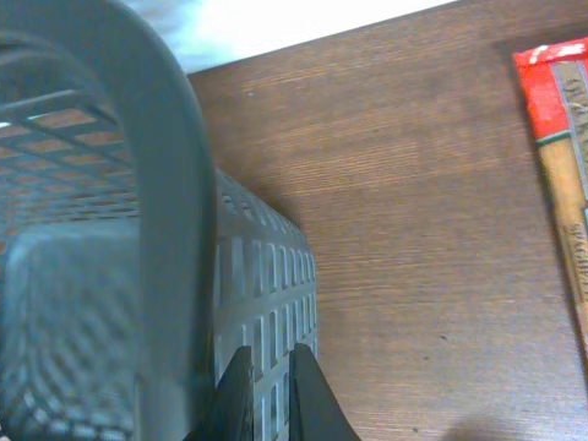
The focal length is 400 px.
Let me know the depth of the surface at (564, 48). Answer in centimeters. About 29.3cm.
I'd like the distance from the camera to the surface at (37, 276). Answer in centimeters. About 41.4cm.
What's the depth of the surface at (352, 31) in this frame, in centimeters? About 37.0cm.
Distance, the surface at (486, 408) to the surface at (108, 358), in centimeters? About 33.8cm.
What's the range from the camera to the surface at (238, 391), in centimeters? About 7.1cm.
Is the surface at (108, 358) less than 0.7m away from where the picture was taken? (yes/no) Yes.
